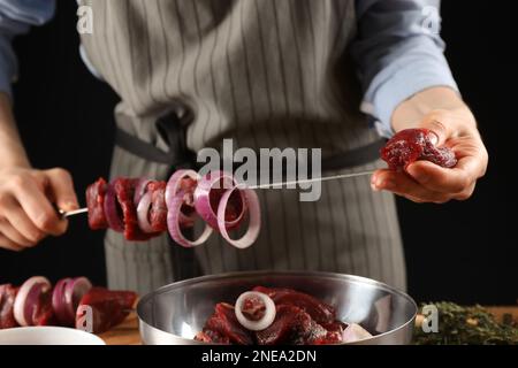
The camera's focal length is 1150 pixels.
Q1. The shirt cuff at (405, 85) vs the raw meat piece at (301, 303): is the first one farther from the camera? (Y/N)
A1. Y

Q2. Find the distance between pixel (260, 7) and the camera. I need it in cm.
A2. 135.7 cm

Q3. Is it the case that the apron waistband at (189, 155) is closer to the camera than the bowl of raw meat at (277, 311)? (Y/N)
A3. N

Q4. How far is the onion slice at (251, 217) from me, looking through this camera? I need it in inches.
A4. 46.8 in

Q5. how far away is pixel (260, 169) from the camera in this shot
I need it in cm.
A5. 142.8 cm

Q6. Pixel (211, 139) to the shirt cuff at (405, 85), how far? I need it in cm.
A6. 24.9 cm

